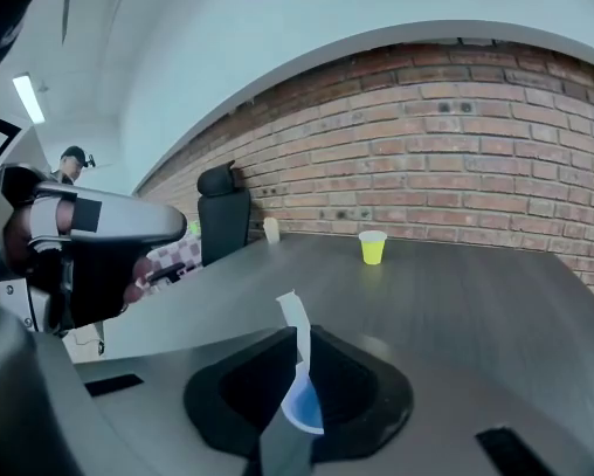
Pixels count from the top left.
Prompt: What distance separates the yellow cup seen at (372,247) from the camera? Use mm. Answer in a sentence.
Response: Relative to the camera, the yellow cup seen at (372,247) sits at a depth of 426 mm.

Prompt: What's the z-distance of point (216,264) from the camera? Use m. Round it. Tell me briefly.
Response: Along the camera's viewing axis, point (216,264) is 0.61 m out.

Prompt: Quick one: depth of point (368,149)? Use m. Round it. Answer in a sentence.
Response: From where the picture was taken, point (368,149) is about 0.53 m away.

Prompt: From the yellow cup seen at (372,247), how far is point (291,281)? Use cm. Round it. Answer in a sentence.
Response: The estimated distance from point (291,281) to the yellow cup seen at (372,247) is 22 cm.

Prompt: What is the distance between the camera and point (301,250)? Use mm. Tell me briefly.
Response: The camera is separated from point (301,250) by 613 mm.

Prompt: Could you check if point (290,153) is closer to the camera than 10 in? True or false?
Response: false

